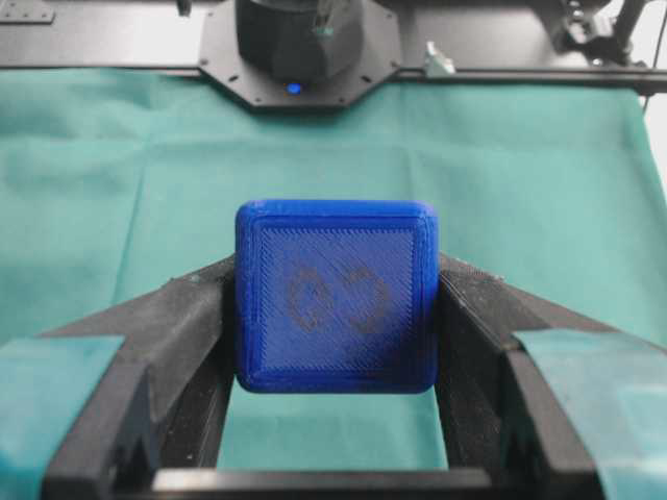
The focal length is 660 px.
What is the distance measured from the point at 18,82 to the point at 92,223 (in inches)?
7.46

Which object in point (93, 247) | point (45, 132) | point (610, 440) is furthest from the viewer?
point (45, 132)

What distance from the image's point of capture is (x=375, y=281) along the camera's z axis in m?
0.138

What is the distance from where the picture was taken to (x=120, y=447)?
89 millimetres

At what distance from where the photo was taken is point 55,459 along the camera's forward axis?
8.7 centimetres

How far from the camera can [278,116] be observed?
0.622 meters

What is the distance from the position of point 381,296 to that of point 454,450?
0.115 feet

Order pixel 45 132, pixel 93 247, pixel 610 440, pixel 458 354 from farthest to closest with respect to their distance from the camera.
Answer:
pixel 45 132, pixel 93 247, pixel 458 354, pixel 610 440

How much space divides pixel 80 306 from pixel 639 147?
51.0 cm

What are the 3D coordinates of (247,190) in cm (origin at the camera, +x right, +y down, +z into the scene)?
(-6.4, -4.8, 57.0)

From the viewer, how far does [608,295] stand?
0.517m

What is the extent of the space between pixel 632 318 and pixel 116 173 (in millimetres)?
439

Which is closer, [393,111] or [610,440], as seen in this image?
[610,440]

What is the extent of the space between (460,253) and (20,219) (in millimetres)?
362

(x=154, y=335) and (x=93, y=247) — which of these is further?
(x=93, y=247)

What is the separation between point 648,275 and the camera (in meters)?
0.530

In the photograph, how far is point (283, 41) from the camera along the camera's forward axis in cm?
59.7

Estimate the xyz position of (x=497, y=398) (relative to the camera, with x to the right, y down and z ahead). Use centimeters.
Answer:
(2.9, 2.5, 10.8)

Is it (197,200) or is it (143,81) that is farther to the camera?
(143,81)

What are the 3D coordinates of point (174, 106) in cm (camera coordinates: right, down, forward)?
(-13.9, -13.2, 62.7)

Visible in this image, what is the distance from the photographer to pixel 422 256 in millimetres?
138

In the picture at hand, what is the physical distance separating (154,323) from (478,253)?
45.5 centimetres

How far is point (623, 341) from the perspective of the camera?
4.00 inches
